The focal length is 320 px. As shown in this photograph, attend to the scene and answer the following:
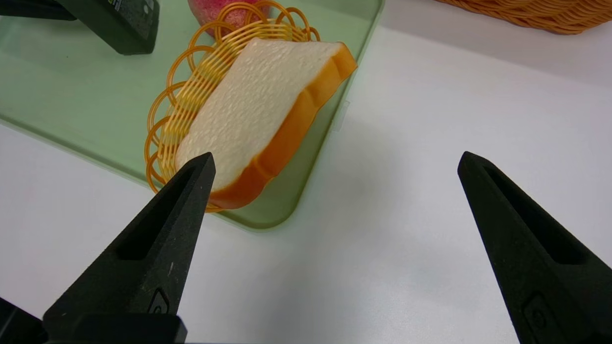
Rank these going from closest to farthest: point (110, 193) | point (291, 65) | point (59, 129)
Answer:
point (291, 65) < point (110, 193) < point (59, 129)

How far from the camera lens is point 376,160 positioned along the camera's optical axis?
10.94 inches

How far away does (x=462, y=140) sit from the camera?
27.4 centimetres

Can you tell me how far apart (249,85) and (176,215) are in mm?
169

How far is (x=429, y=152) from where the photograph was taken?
10.80 inches

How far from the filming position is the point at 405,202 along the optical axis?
267 mm

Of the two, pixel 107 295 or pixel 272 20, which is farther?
pixel 272 20

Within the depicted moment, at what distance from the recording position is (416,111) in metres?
0.284

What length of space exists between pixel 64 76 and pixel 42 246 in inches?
6.78

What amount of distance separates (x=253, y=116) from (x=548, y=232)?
17.5 cm

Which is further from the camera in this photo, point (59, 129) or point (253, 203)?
point (59, 129)

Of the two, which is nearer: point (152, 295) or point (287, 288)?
point (152, 295)

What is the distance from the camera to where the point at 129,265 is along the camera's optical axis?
0.227 feet

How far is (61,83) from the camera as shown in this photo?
33.0cm

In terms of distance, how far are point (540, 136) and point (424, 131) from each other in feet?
0.313

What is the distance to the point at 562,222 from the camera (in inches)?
9.84

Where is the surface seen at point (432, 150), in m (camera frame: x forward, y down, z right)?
(0.274, -0.018, 0.109)

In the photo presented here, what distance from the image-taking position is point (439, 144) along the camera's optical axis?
0.902ft

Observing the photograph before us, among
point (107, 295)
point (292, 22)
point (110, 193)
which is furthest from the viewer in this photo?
point (110, 193)

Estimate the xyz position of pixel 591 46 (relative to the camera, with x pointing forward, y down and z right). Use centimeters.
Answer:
(28.1, -11.1, 25.2)

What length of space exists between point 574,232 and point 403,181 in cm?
13.6

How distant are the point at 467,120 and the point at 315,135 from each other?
132mm

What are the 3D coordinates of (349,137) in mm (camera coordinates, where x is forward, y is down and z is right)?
(285, -30, 39)
